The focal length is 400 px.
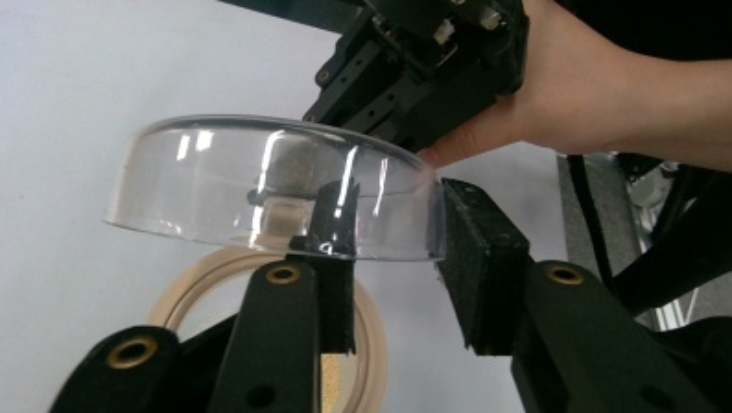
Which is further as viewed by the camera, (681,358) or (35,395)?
(35,395)

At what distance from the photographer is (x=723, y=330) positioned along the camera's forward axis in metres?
0.065

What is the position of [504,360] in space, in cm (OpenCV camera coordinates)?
(8.3, 9.3, 24.2)

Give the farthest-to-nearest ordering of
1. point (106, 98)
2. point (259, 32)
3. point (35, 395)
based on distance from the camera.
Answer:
point (259, 32), point (106, 98), point (35, 395)

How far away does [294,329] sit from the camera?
61 millimetres

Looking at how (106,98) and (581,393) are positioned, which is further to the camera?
(106,98)

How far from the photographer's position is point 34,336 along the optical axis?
194 millimetres

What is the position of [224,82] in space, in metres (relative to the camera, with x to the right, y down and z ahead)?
(-0.107, -0.094, 0.300)

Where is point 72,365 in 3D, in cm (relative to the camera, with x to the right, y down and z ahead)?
(-14.4, 7.8, 19.2)

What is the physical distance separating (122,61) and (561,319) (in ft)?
1.091

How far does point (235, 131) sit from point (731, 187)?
388mm

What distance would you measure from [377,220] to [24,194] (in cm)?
24.8

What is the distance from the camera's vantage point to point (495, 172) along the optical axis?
311 millimetres

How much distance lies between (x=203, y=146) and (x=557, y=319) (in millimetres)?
68

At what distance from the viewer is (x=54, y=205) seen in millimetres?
227

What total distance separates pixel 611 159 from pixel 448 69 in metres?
1.449

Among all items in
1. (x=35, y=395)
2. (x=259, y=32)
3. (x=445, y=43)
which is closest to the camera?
(x=445, y=43)

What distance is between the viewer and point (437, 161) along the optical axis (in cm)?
18.9

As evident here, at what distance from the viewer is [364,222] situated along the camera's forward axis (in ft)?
0.264

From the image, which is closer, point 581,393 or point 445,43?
point 581,393

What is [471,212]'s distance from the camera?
0.299ft

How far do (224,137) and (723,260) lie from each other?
0.457 m

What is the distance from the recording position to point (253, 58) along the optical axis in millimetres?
318
